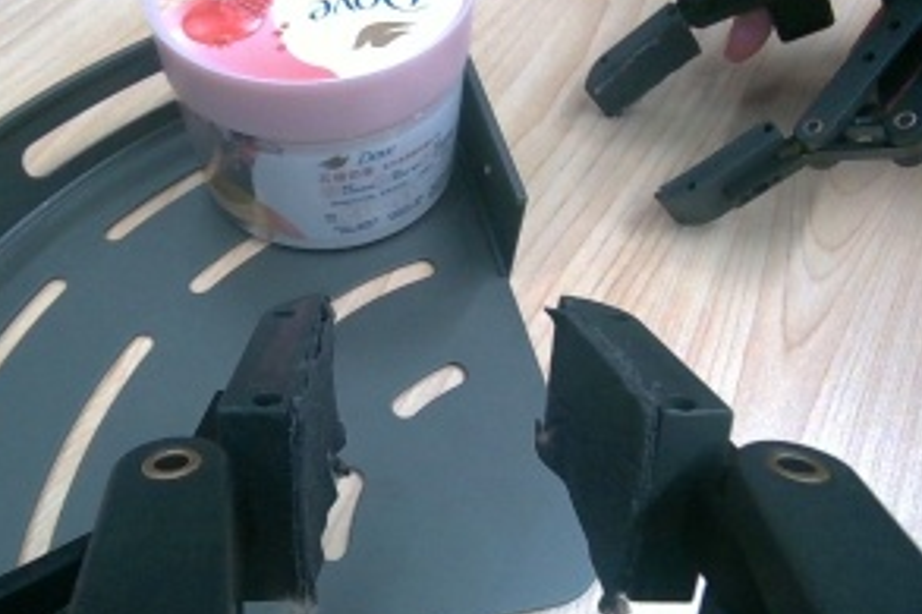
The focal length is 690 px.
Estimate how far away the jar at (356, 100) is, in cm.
20.2
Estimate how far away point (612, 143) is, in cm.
26.2
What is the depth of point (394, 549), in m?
0.18
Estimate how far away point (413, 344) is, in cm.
21.4
